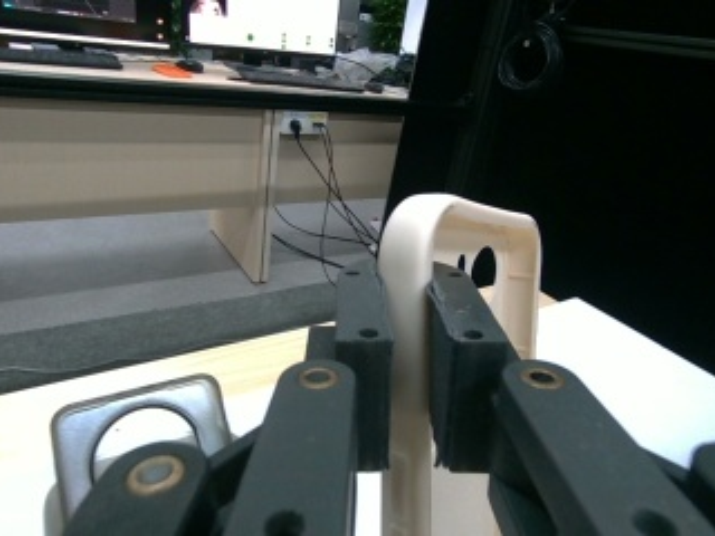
Need depth of the point at (x=150, y=300) from the camera. Use meters. No need to be exact. 1.7
I want to know how far the point at (x=318, y=316) is from the point at (x=523, y=25). Use meters. No need to be exact. 1.1
Estimate the true distance between the point at (x=150, y=300) and the point at (x=63, y=291). Use meters. No need to be exact. 0.3
As seen in the photo, which lies farther from the camera: the point at (x=318, y=316) or the point at (x=597, y=101)? point at (x=318, y=316)
